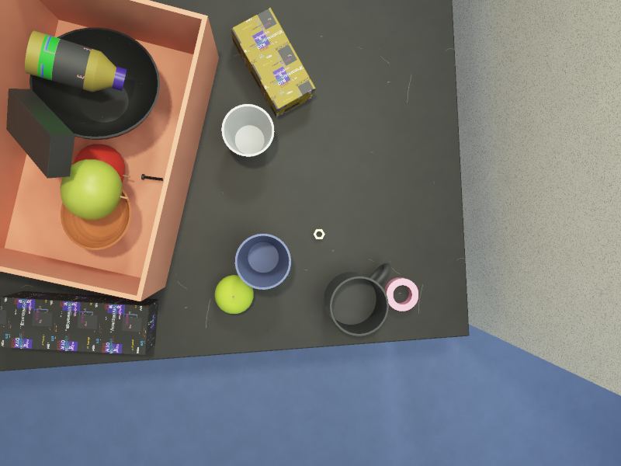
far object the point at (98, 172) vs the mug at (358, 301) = mug at (358, 301)
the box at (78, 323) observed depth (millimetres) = 770
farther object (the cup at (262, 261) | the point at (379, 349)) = point at (379, 349)
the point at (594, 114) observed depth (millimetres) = 618
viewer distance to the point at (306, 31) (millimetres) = 868
